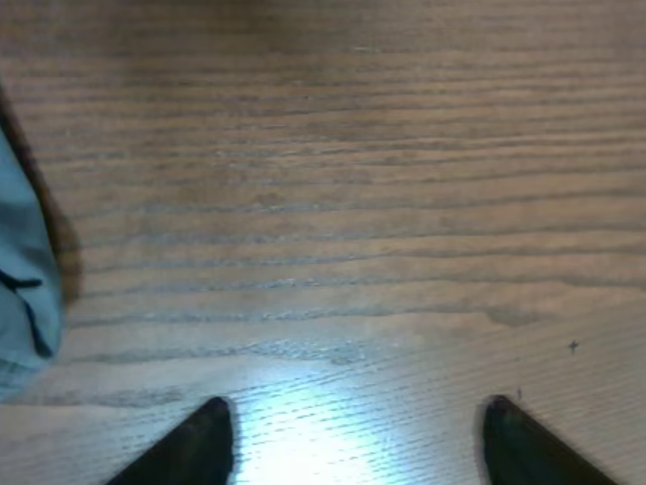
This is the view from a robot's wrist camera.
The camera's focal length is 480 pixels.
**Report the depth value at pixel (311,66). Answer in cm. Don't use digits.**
twenty centimetres

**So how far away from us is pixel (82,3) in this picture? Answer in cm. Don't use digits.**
eighteen centimetres

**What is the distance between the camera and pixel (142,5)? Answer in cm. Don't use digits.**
nineteen centimetres

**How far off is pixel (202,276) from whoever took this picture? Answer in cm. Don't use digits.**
twenty centimetres

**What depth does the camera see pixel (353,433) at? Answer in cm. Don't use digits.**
twenty-two centimetres

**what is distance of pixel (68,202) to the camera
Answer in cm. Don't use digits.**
nineteen centimetres

